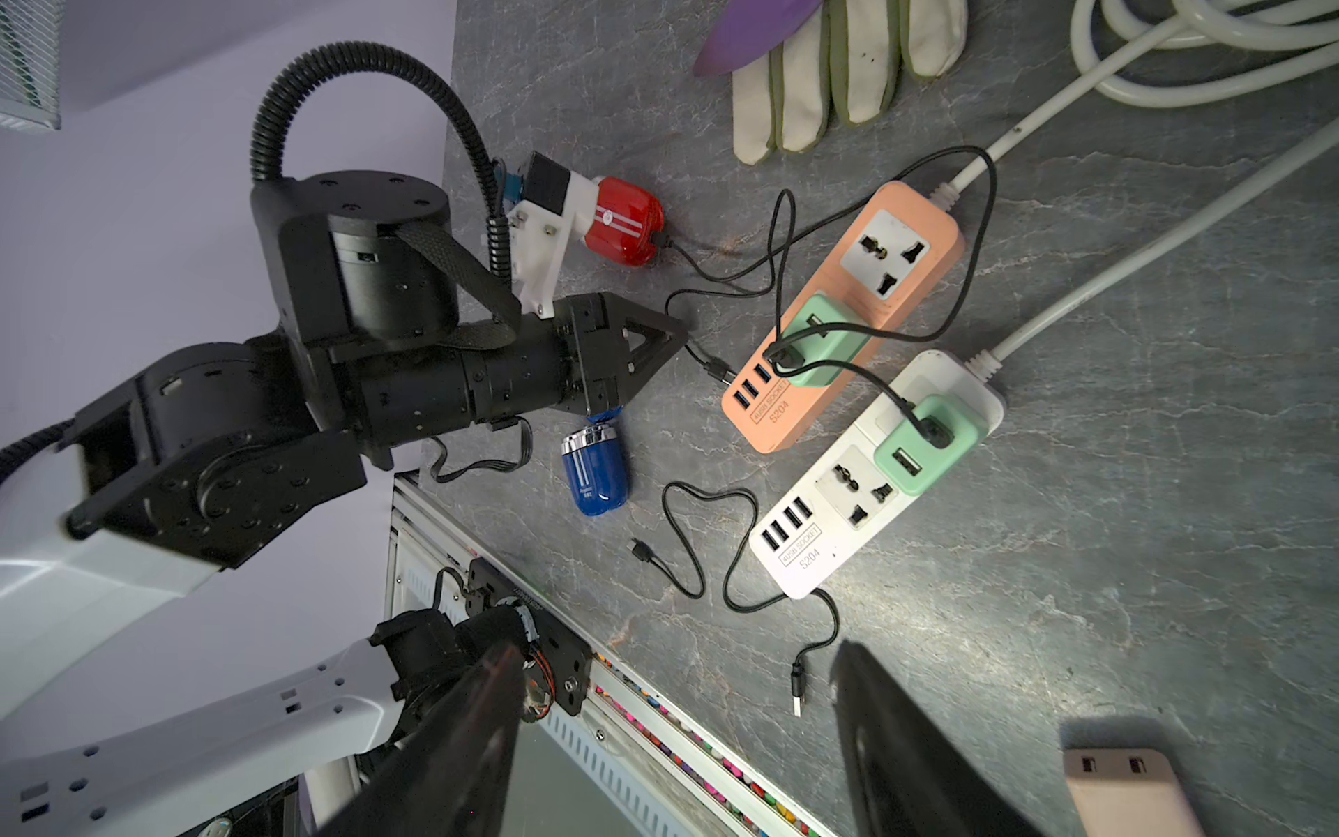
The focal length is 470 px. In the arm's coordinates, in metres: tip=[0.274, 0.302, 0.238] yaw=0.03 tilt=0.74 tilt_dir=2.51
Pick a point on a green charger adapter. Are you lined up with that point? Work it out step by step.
Green charger adapter: pixel (913, 463)
Going straight down, the gripper lands at: (887, 496)
Error right in the image: about 0.019 m
Error up in the image: about 0.024 m
Image right, in the arm's axes = (cos(yaw), sin(yaw)) = (cos(0.03), sin(0.03)) = (1.000, 0.030)
Image up, in the arm's axes = (-sin(yaw), cos(yaw)) = (-0.030, 1.000)
Move = error right * image right + error up * image up = 0.019 * (1.000, 0.030) + 0.024 * (-0.030, 1.000) = (0.018, 0.025) m
Goal = tip + move = (0.274, 0.302) + (0.018, 0.025) = (0.292, 0.327) m
Length of the move = sqrt(0.018^2 + 0.025^2) = 0.031 m
Lined up (within 0.02 m)? 0.031 >= 0.02, so no
